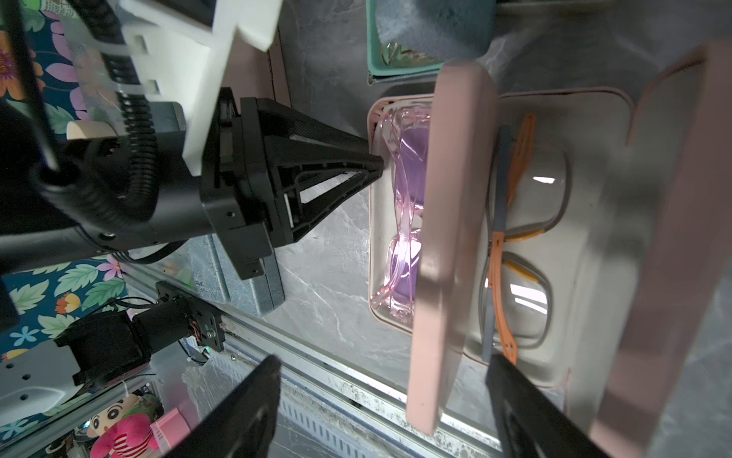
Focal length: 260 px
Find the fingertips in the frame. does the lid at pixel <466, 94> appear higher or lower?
higher
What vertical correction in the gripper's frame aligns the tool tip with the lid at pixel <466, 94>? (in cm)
up: 8.6cm
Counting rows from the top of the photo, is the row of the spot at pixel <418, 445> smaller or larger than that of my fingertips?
larger
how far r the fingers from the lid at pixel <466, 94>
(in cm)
9.8cm
